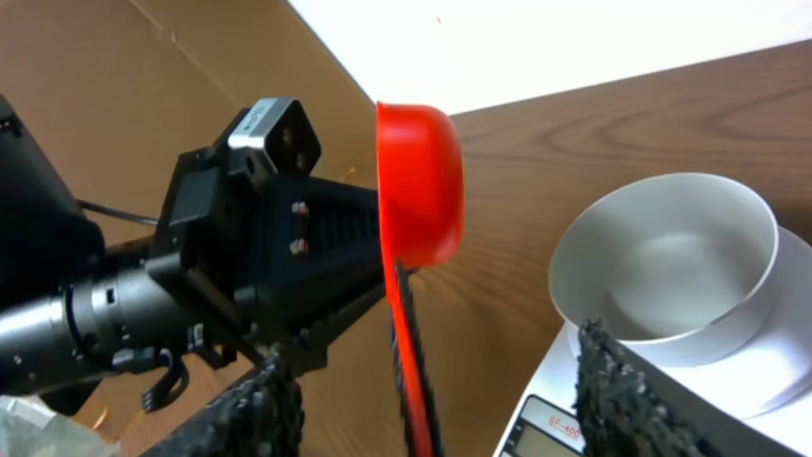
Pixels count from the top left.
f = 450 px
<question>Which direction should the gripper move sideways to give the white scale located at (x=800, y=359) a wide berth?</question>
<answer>left</answer>
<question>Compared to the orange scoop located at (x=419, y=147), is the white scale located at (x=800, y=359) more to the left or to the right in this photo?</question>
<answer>right</answer>
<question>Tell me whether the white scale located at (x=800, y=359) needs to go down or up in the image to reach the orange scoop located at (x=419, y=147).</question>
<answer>up</answer>
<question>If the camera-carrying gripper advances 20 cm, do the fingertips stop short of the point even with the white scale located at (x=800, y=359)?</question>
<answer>No</answer>
